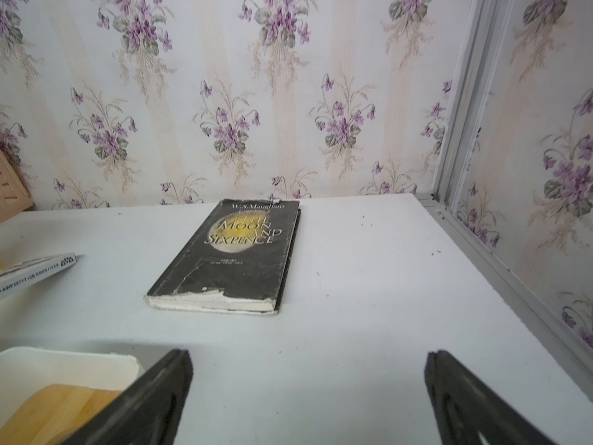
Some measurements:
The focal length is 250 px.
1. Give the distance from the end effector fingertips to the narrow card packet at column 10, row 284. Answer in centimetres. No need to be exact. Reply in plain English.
About 37 cm straight-line.
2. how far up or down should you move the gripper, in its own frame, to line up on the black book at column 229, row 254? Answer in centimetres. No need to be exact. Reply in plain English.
Move 10 cm down.
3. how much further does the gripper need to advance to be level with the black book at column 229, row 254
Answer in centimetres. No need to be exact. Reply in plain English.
The black book at column 229, row 254: 22 cm.
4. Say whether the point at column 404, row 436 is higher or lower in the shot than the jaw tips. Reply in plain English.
In the shot, the point at column 404, row 436 appears lower than the jaw tips.
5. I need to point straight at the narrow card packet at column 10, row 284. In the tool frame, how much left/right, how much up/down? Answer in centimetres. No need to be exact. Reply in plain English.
Move 32 cm left and 9 cm down.
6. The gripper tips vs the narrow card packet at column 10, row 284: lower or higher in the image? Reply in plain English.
In the image, the gripper tips appear lower than the narrow card packet at column 10, row 284.
